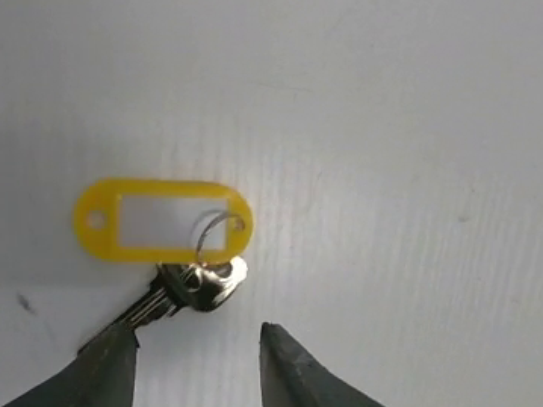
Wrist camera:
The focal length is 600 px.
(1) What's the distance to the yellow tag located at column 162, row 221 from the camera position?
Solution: The yellow tag located at column 162, row 221 appears at a camera distance of 0.158 m.
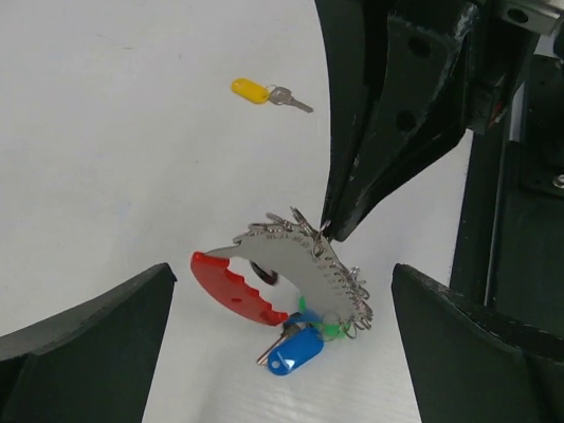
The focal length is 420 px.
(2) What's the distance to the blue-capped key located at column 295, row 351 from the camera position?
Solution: The blue-capped key located at column 295, row 351 appears at a camera distance of 0.309 m.
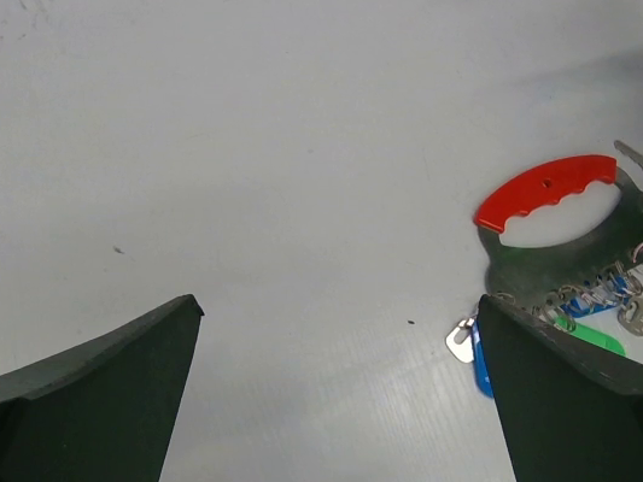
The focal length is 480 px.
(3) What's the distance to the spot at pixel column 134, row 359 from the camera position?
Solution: The spot at pixel column 134, row 359 appears at a camera distance of 0.106 m.
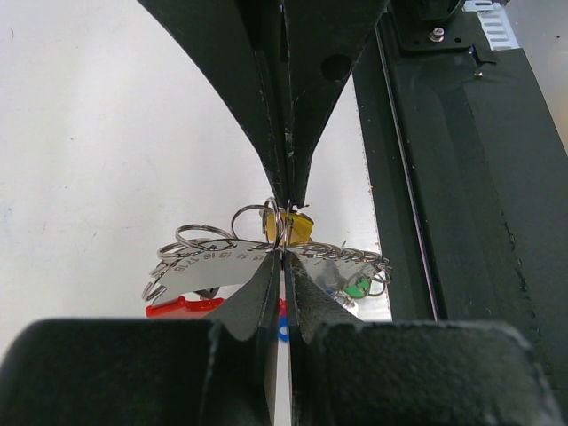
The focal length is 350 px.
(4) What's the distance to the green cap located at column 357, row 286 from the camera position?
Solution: The green cap located at column 357, row 286 appears at a camera distance of 0.236 m.
